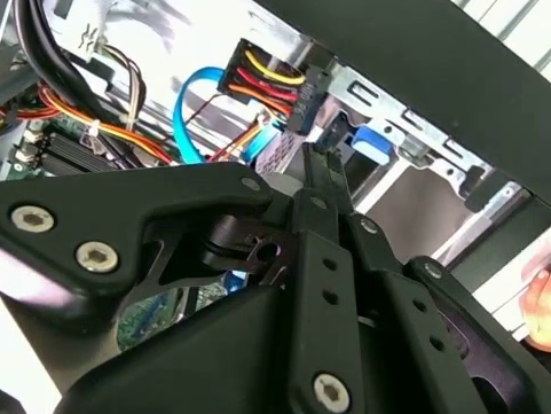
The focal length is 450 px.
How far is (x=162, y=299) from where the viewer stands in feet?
1.37

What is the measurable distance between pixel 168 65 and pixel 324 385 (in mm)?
306

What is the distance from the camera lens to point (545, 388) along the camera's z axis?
93 mm

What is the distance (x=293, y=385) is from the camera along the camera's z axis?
6.3cm

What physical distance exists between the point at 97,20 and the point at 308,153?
17.7cm

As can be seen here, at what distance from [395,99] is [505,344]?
9.7 cm

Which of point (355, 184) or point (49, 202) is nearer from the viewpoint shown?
point (49, 202)

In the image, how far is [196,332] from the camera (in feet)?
0.24

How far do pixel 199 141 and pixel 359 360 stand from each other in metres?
0.31

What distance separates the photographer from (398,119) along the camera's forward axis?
0.568 ft

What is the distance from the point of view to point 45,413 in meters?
0.07

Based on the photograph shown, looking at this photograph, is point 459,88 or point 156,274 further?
point 459,88

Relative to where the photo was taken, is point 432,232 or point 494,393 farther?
point 432,232

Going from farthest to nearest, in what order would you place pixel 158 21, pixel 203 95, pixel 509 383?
1. pixel 203 95
2. pixel 158 21
3. pixel 509 383

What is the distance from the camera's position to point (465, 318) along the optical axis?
109 mm

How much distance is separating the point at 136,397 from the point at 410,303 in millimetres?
59

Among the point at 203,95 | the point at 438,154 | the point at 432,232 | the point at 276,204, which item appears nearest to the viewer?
the point at 276,204

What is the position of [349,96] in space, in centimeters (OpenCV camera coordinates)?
(2.8, -4.1, 16.9)

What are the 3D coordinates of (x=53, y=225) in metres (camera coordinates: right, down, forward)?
(-0.036, 0.003, 0.074)

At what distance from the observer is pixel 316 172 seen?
0.15m

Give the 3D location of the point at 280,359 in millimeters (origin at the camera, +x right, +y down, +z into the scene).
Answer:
(1, 24, 71)

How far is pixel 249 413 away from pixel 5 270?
42 mm

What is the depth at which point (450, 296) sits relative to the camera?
0.370ft
